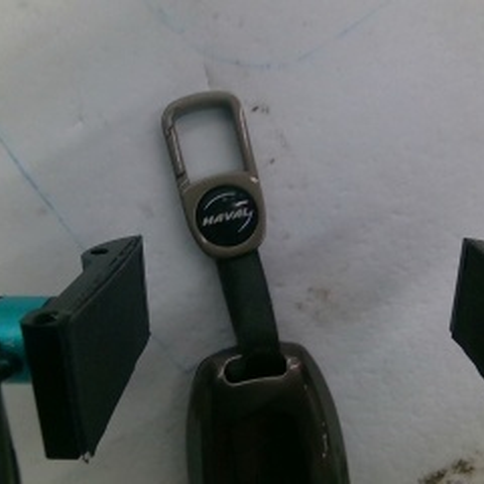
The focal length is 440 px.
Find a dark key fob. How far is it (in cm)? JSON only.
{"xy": [265, 424], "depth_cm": 10.5}
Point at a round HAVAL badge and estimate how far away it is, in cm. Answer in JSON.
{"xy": [226, 216], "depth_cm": 11.1}
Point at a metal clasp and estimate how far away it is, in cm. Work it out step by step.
Position in the image: (204, 142)
Edge pixels: (196, 93), (236, 254)
Apparent span = sqrt((236 - 196)**2 + (254 - 93)**2) = 166 px
Actual span ~ 4.3 cm
Distance = focal length * actual span / apparent span = 440 * 4.3 / 166 = 11.4 cm
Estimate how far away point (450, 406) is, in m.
0.13
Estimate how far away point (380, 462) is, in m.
0.13
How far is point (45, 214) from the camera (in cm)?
11.4
